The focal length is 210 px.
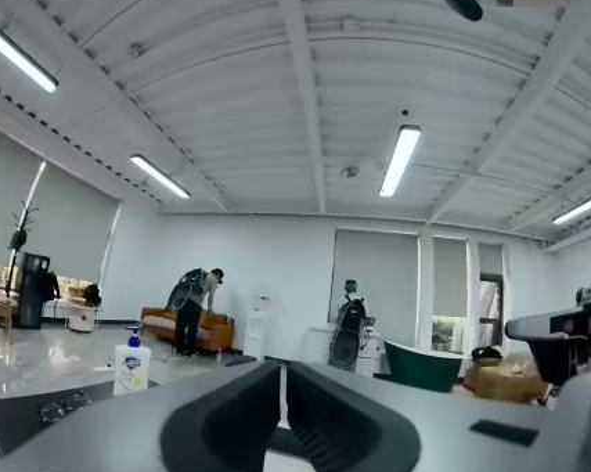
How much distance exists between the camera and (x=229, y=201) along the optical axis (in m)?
3.947

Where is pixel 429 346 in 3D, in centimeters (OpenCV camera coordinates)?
(223.4, 174.2, 282.2)

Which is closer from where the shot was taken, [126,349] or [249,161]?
[126,349]

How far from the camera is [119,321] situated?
319.1 cm

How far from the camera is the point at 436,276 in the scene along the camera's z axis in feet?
10.705

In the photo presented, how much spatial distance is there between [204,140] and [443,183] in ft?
10.672

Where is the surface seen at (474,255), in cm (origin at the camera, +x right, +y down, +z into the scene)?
(331.4, 26.5, 324.9)

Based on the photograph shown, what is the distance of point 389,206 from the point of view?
11.606 feet

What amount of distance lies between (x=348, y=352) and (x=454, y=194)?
254.1 centimetres

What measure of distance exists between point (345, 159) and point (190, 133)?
193.2 cm

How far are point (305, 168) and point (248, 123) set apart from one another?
987 millimetres

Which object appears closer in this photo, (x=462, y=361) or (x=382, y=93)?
(x=382, y=93)

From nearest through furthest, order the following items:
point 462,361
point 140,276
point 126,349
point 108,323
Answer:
point 126,349 < point 462,361 < point 108,323 < point 140,276

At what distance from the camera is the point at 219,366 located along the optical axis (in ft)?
7.821

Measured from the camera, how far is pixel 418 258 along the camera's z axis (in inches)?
135.71

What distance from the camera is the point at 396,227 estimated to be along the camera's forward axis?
3.656 meters

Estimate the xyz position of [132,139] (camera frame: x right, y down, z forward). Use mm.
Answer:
(-2193, -1403, 2314)

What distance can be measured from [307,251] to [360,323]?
1685 millimetres

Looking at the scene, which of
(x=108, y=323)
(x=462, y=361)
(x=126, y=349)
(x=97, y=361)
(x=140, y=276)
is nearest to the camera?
(x=126, y=349)

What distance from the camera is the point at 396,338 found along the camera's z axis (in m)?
3.031

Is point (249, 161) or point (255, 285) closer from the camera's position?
point (249, 161)

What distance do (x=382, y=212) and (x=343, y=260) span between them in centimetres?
107.9

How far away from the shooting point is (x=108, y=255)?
3125 mm
